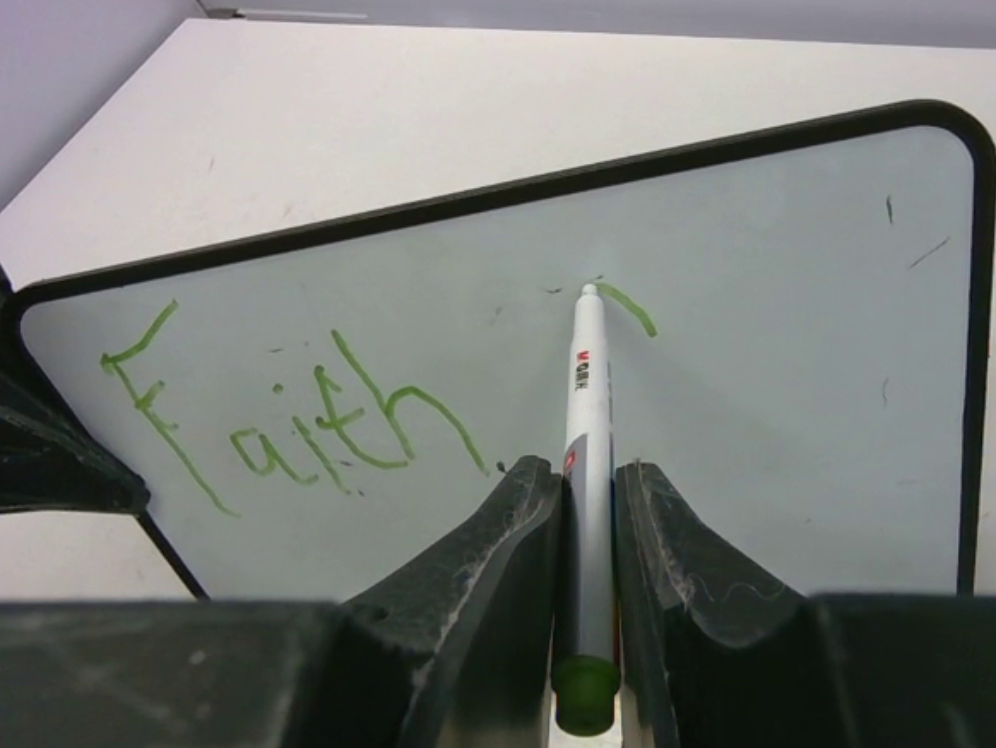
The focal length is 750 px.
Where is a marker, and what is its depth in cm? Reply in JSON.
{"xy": [584, 629], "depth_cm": 10.6}
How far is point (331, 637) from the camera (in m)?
0.031
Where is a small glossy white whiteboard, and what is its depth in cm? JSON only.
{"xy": [307, 368], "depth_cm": 22.8}
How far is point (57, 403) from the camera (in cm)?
24.7
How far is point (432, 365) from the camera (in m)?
0.224
